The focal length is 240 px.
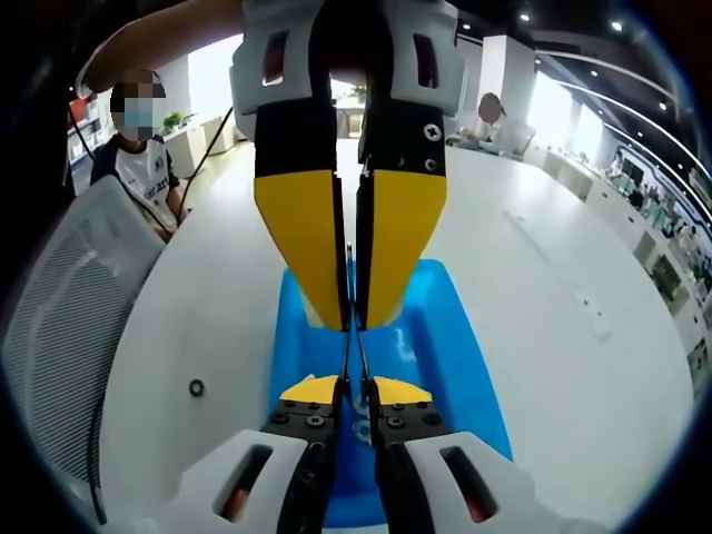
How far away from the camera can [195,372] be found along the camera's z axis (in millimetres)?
148

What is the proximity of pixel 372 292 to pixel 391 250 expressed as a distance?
0.01 metres

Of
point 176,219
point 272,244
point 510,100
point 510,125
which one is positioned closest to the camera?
point 272,244

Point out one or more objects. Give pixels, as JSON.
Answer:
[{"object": "tweezers", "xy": [362, 349]}]

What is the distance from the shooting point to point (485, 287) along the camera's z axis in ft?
0.76

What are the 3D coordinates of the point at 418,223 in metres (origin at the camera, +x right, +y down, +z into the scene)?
(0.016, -0.013, 0.061)

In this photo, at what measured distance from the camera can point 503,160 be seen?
0.69 m

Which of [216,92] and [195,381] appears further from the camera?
[216,92]

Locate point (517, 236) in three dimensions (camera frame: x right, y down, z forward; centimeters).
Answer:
(25.3, -5.6, 31.2)

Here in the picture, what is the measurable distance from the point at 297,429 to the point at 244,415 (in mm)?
107

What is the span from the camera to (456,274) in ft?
0.80

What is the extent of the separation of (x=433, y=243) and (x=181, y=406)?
317 mm

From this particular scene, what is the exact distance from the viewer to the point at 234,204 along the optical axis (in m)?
0.35

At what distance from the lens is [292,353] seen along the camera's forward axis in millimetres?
145

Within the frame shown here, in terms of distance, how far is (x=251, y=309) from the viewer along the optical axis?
0.20 meters

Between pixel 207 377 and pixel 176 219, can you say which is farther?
pixel 176 219

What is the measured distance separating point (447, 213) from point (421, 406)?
12.61 inches

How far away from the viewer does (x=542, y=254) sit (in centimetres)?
28.4
